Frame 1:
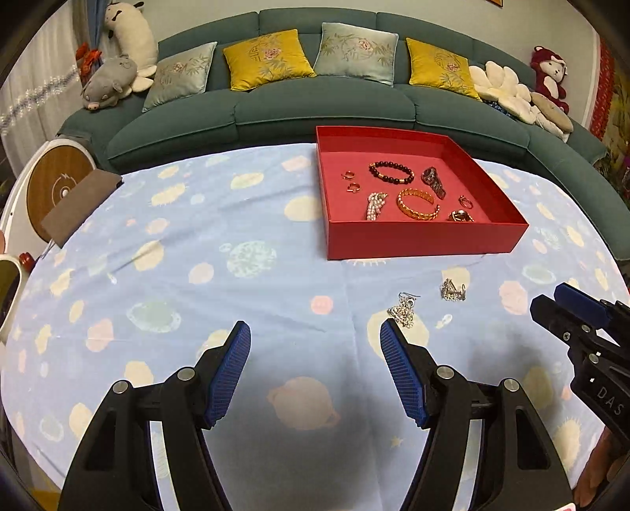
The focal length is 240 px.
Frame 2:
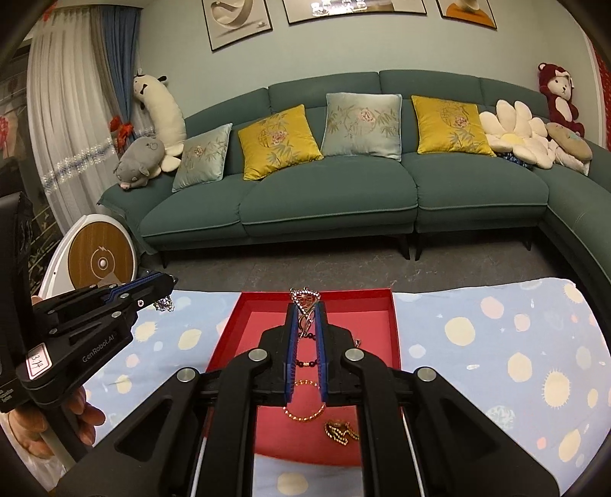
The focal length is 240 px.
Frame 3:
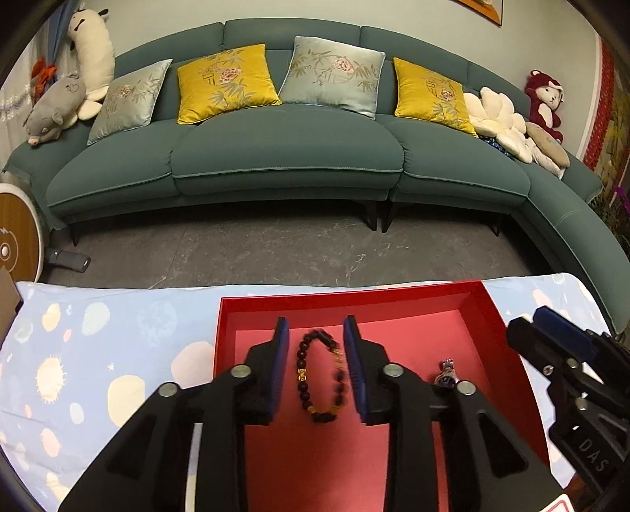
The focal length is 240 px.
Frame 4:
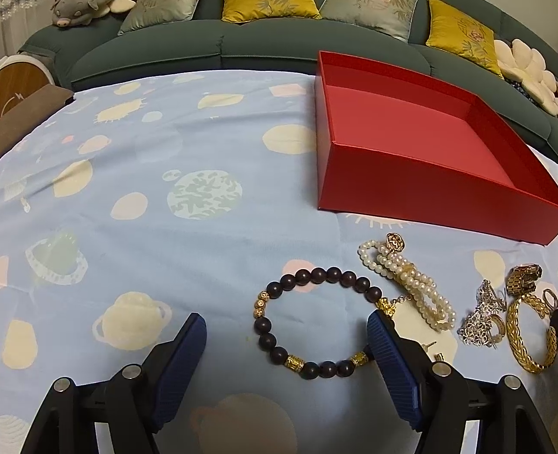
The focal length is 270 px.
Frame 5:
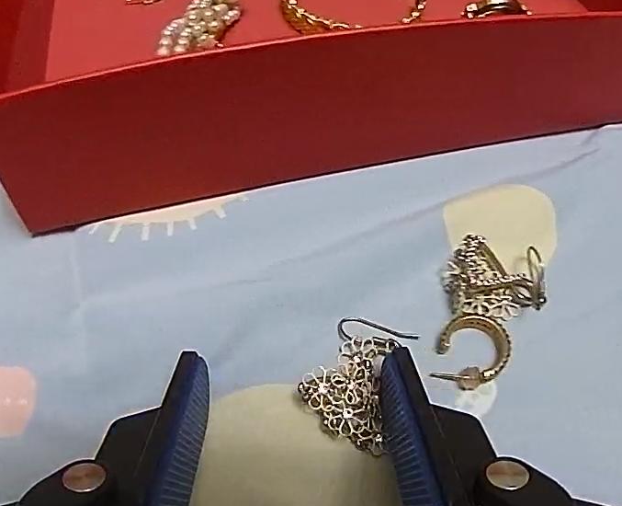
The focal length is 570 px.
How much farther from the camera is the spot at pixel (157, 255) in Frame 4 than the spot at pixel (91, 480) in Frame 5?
6.3 centimeters

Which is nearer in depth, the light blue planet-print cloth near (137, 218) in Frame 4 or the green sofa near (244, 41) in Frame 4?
the light blue planet-print cloth

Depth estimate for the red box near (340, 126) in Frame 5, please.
~14.6 centimeters

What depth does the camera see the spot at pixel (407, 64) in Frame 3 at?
~83.6 centimeters

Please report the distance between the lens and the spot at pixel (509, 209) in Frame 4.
~13.9 centimeters

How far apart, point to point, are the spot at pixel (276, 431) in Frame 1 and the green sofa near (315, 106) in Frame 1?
~93.0 centimeters

